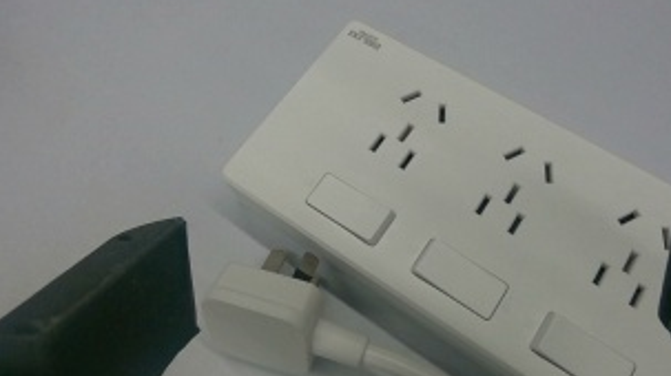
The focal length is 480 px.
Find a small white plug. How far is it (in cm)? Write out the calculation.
Position in the image: (262, 308)
Endpoints: (206, 297), (317, 317)
Apparent size = √((317 - 206)² + (317 - 297)²) = 113 px
Physical size ≈ 3.4 cm
Depth = focal length · physical size / apparent size = 480 · 3.4 / 113 = 14.4 cm
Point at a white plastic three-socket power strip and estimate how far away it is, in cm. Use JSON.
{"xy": [486, 228], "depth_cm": 16.3}
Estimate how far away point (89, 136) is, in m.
0.211
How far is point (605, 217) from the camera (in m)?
0.163
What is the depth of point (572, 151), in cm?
17.2
